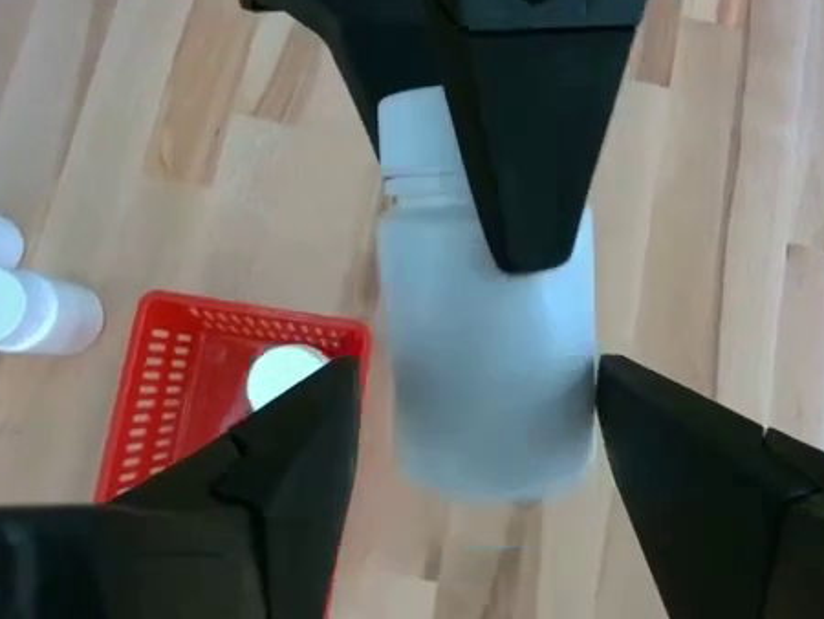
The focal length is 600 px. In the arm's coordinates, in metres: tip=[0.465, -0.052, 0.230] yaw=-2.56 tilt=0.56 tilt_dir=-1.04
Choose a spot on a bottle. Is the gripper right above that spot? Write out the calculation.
Bottle: pixel (484, 356)
Spot straight below the gripper: (493, 385)
Error right in the image: about -0.002 m
Error up in the image: about 0.005 m
Image right, in the arm's axes = (cos(yaw), sin(yaw)) = (cos(-2.56), sin(-2.56)) = (-0.836, -0.549)
Image up, in the arm's axes = (-sin(yaw), cos(yaw)) = (0.549, -0.836)
Move = error right * image right + error up * image up = -0.002 * (-0.836, -0.549) + 0.005 * (0.549, -0.836) = (0.004, -0.003) m
New position = tip + move = (0.465, -0.052) + (0.004, -0.003) = (0.469, -0.055) m
Distance to move = sqrt(0.004^2 + (-0.003)^2) = 0.005 m
Lined up (within 0.02 m)? 0.005 < 0.02, so yes
